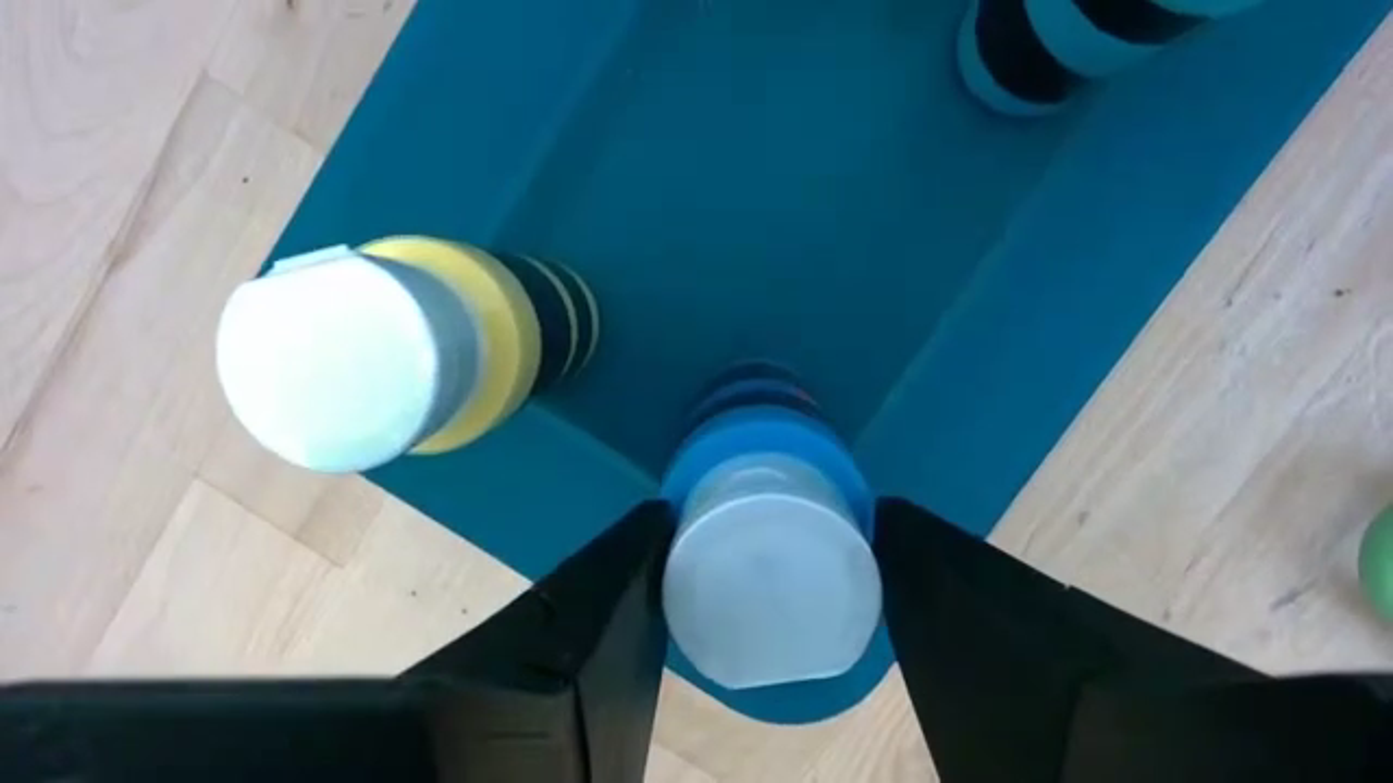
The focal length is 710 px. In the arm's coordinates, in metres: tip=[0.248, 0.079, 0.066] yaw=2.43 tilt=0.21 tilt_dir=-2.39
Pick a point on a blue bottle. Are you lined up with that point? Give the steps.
Blue bottle: at (760, 542)
Spot straight below the gripper: (767, 521)
Offset right in the picture ~ -0.004 m
Offset up in the picture ~ 0.005 m (as if seen from straight overhead; perspective puts the point's pixel below the landing spot)
Picture right, in the arm's axes = (cos(yaw), sin(yaw)) = (cos(2.43), sin(2.43)) = (-0.757, 0.653)
Picture up, in the arm's axes = (-sin(yaw), cos(yaw)) = (-0.653, -0.757)
Move = offset right * picture right + offset up * picture up = -0.004 * (-0.757, 0.653) + 0.005 * (-0.653, -0.757) = (0.000, -0.006) m
New position = tip + move = (0.248, 0.079) + (0.000, -0.006) = (0.248, 0.073) m
Length of the move = sqrt(0.000**2 + (-0.006)**2) = 0.006 m
Lined up (within 0.02 m)? 0.006 < 0.02, so yes
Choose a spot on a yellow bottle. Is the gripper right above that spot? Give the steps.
Yellow bottle: at (414, 346)
Spot straight below the gripper: (767, 521)
Offset right in the picture ~ -0.045 m
Offset up in the picture ~ 0.029 m
Picture right, in the arm's axes = (cos(yaw), sin(yaw)) = (cos(2.43), sin(2.43)) = (-0.757, 0.653)
Picture up, in the arm's axes = (-sin(yaw), cos(yaw)) = (-0.653, -0.757)
Move = offset right * picture right + offset up * picture up = -0.045 * (-0.757, 0.653) + 0.029 * (-0.653, -0.757) = (0.015, -0.051) m
New position = tip + move = (0.248, 0.079) + (0.015, -0.051) = (0.263, 0.028) m
Length of the move = sqrt(0.015**2 + (-0.051)**2) = 0.053 m
Lined up (within 0.02 m)? 0.053 >= 0.02, so no
